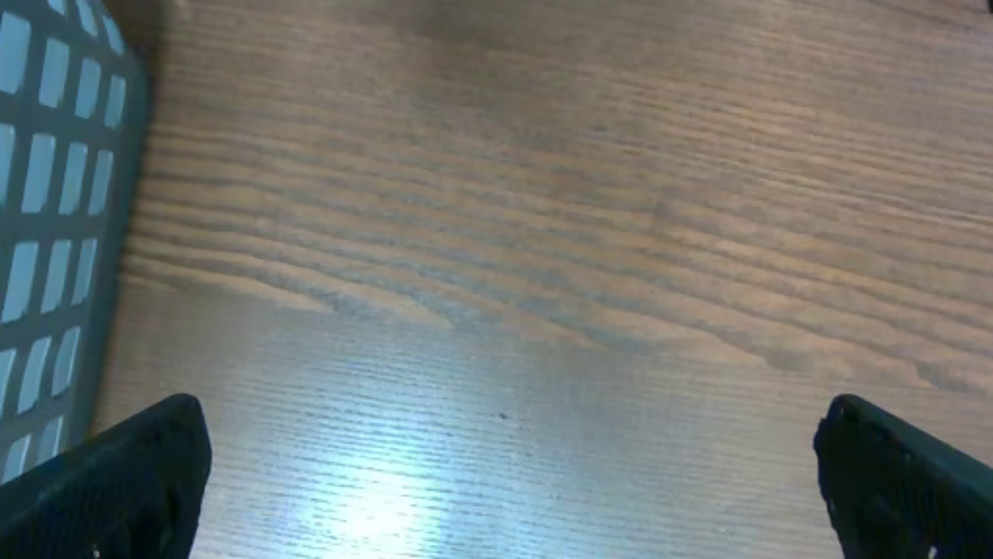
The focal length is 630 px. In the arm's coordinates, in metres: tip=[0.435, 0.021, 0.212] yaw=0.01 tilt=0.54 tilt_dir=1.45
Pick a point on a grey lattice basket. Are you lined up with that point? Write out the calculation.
Grey lattice basket: at (10, 80)
Spot straight below the gripper: (469, 314)
Gap right in the picture ≈ -0.141 m
Gap up in the picture ≈ 0.079 m
Picture right, in the arm's axes = (cos(yaw), sin(yaw)) = (cos(0.01), sin(0.01)) = (1.000, 0.010)
Picture up, in the arm's axes = (-sin(yaw), cos(yaw)) = (-0.010, 1.000)
Move = gap right × picture right + gap up × picture up = -0.141 × (1.000, 0.010) + 0.079 × (-0.010, 1.000) = (-0.142, 0.078) m
Target = tip + move = (0.435, 0.021) + (-0.142, 0.078) = (0.293, 0.099) m
Length of the move = √((-0.142)² + 0.078²) = 0.162 m
Lined up (within 0.02 m)? 0.162 ≥ 0.02, so no
